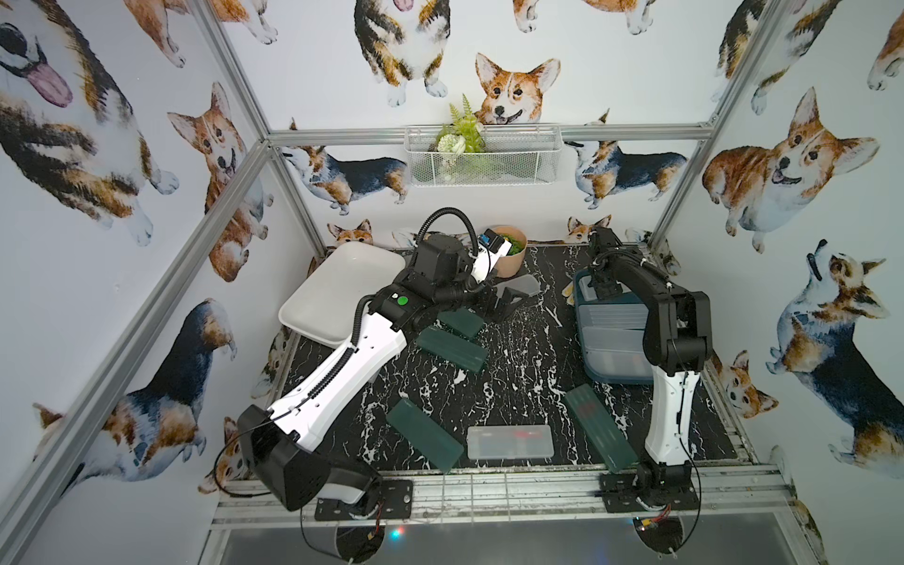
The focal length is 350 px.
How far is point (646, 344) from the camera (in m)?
0.635
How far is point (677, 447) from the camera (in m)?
0.646
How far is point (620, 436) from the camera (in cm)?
83.2
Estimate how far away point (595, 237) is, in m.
0.873
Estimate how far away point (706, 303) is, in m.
0.601
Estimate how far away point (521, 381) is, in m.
0.929
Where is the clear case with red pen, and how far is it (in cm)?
(526, 441), 82.4 cm
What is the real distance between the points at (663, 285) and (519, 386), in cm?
45.1
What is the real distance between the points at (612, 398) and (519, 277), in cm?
44.3
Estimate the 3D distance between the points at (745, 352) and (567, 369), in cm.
44.1
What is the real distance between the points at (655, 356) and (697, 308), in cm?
10.6
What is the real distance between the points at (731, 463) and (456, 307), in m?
0.767
